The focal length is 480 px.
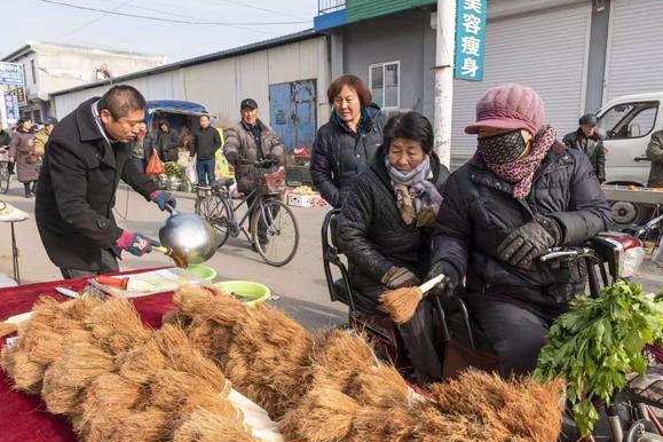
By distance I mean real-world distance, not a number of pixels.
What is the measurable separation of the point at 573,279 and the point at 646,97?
668 centimetres

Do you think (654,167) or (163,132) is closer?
(654,167)

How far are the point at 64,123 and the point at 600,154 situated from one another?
6594mm

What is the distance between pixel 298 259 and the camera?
582 centimetres

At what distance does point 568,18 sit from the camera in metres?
8.92

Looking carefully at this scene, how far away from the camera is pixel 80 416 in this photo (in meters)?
1.09

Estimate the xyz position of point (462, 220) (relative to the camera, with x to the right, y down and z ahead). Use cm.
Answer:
(53, 0, 198)

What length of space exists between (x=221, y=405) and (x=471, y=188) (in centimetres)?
138

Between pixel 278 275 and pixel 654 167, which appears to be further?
pixel 654 167

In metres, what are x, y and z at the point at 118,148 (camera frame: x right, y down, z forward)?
(-1.15, -0.39, 2.61)

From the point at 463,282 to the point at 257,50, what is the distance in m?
14.8

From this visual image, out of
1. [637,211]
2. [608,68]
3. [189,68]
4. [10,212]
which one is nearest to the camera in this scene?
[10,212]

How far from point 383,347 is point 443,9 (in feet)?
14.4

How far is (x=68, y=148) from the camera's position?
2.37 m

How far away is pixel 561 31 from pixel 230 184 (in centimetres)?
696

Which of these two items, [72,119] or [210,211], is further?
[210,211]

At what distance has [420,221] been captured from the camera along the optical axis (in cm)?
227

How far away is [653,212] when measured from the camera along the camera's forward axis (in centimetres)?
629

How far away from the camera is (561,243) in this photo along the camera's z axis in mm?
1677

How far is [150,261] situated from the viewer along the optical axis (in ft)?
19.2

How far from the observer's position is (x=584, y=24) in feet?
28.7

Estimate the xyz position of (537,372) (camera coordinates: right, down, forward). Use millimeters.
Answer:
(542, 399, 1270)

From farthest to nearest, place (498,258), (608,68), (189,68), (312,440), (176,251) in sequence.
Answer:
(189,68) → (608,68) → (176,251) → (498,258) → (312,440)
